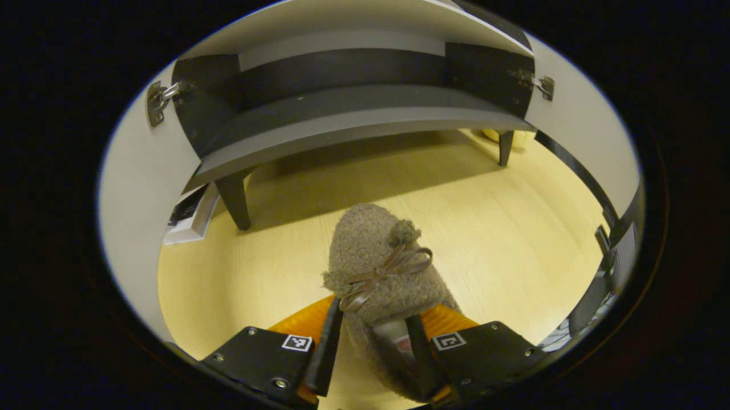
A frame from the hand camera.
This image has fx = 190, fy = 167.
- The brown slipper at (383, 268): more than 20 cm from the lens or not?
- No.
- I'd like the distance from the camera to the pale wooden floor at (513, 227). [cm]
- 19.8 cm.
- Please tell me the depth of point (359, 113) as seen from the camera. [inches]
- 6.3 in.
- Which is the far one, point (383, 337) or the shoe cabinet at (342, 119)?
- The shoe cabinet at (342, 119).
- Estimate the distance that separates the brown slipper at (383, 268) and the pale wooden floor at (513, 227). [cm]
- 22.3 cm.
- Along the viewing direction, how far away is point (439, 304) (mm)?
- 101 mm.
